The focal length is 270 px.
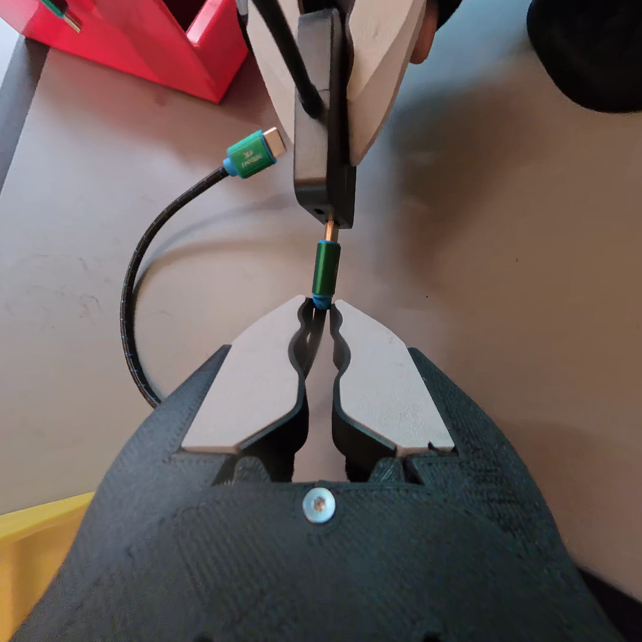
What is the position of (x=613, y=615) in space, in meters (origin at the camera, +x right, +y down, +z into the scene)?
(0.141, 0.141, 0.129)

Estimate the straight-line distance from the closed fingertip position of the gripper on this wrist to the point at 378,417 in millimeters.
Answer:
83

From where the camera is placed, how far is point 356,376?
0.08m

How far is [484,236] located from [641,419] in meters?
0.14

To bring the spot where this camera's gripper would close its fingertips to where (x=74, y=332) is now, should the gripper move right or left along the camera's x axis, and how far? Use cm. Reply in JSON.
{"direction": "left", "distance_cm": 20.4}

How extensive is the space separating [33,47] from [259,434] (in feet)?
1.57

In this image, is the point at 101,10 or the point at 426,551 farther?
the point at 101,10

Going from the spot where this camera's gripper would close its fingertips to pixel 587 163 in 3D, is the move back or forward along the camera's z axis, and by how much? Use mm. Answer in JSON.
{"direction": "forward", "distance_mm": 36}

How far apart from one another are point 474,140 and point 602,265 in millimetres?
119

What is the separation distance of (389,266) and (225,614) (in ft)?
0.60

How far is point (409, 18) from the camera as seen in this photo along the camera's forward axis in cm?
9.4

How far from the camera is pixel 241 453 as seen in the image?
0.06 m

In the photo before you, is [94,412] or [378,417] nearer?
[378,417]

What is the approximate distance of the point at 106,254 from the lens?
0.23 meters

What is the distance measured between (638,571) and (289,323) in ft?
0.76

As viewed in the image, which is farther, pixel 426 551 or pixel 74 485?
pixel 74 485

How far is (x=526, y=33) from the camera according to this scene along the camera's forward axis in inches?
7.89

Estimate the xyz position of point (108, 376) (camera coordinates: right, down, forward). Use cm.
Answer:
(-16.7, 4.4, 21.2)

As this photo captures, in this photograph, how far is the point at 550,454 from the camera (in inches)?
6.28

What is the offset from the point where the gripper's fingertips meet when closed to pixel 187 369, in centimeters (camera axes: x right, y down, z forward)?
(-10.0, 4.6, 5.9)

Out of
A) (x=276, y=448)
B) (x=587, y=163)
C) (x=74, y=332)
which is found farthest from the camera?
(x=74, y=332)

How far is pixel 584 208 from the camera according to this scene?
6.96 inches

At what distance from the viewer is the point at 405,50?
0.322 ft

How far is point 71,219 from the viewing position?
241 millimetres

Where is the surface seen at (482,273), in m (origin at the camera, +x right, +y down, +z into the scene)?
(0.109, -0.032, 0.181)

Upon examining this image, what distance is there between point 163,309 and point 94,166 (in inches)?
6.25

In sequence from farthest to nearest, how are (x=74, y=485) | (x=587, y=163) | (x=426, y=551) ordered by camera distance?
(x=74, y=485)
(x=587, y=163)
(x=426, y=551)
